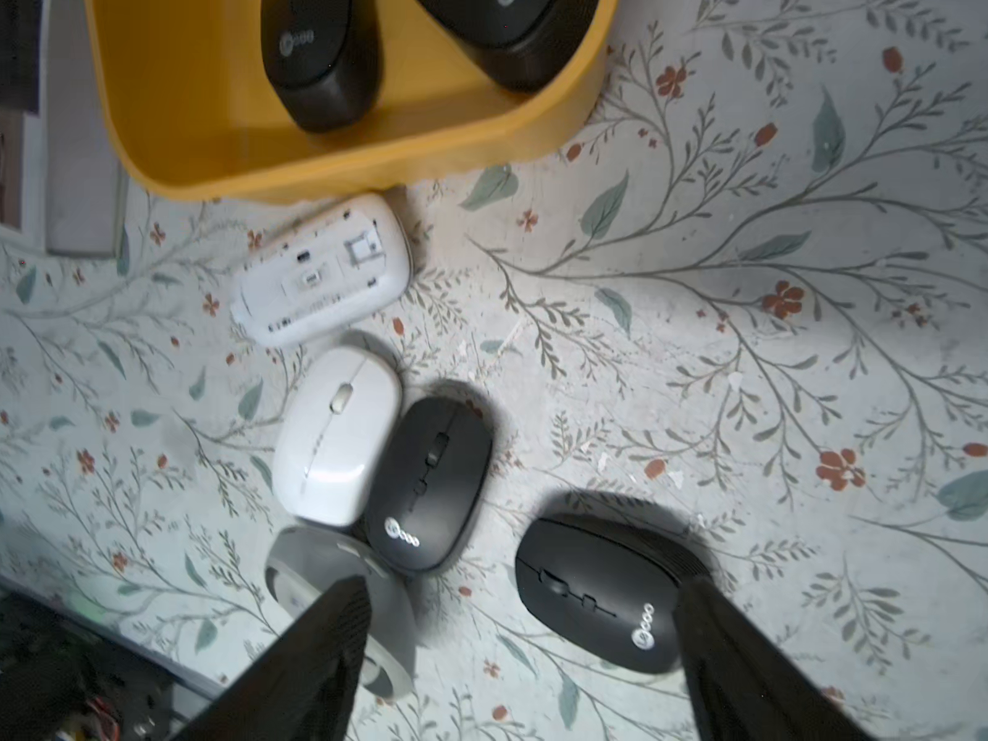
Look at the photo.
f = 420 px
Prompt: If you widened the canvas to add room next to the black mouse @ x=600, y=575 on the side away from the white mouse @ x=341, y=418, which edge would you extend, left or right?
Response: Right

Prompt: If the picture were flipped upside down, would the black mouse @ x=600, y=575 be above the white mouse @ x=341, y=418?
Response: Yes

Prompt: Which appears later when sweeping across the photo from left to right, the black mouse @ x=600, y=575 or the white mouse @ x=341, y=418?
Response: The black mouse

